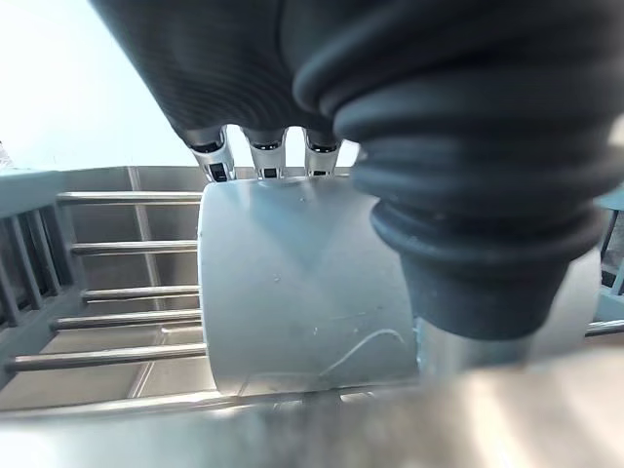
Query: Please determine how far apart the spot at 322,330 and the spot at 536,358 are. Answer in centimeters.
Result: 7
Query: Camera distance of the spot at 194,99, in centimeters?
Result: 8
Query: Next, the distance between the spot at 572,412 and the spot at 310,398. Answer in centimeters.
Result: 7
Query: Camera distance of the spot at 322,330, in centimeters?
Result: 8
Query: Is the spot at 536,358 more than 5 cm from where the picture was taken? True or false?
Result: true
